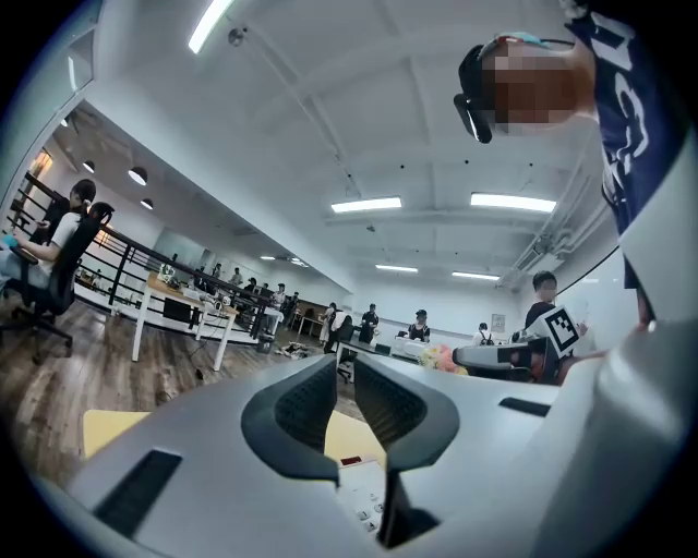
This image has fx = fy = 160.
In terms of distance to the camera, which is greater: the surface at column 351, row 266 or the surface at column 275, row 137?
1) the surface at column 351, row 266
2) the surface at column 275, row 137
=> 1) the surface at column 351, row 266
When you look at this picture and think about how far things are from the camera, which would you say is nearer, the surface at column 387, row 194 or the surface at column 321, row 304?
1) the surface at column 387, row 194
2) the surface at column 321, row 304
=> 1) the surface at column 387, row 194
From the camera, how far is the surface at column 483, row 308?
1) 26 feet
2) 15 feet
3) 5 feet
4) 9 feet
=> 2) 15 feet
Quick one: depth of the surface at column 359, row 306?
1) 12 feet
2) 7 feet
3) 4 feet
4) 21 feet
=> 4) 21 feet
